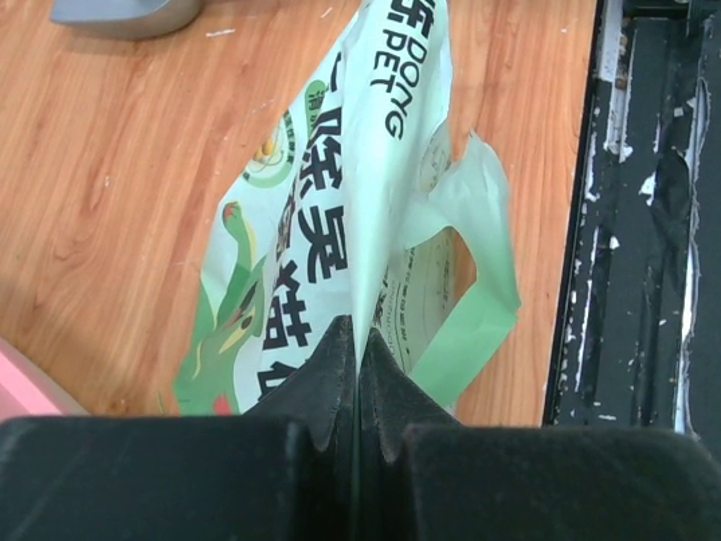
### Pixel (716, 71) or pixel (296, 263), farther from camera?
Pixel (716, 71)

### in the picture how much farther away pixel (54, 328) is than pixel (688, 189)
2.9 inches

### Going by depth from the camera, is pixel (590, 79) the nearer one relative to pixel (124, 432)? (yes/no)
No

### What's the camera's distance to pixel (277, 347)?
6.4 inches

### Pixel (296, 263) and pixel (124, 432): distance?
4.9 inches

### Say how far pixel (716, 71) is from pixel (277, 347).
13.5 inches

